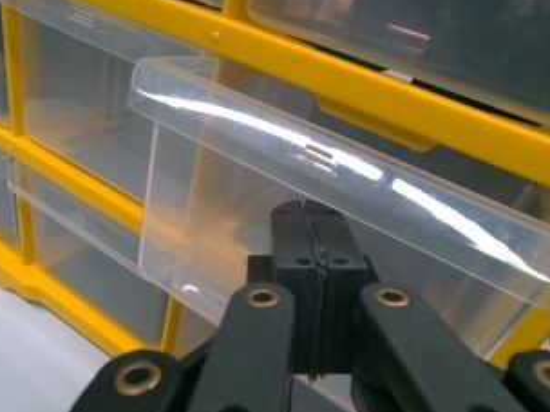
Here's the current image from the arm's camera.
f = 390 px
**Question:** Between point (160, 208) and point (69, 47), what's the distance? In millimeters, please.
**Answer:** That's roughly 85 mm.

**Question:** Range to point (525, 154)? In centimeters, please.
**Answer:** 10.6 cm, roughly.

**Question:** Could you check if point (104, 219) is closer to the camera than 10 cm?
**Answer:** No.

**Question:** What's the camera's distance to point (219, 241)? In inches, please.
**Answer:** It's about 6.6 in away.

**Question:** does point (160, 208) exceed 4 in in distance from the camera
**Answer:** Yes.

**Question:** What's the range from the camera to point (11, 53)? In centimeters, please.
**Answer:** I'd estimate 19.0 cm.

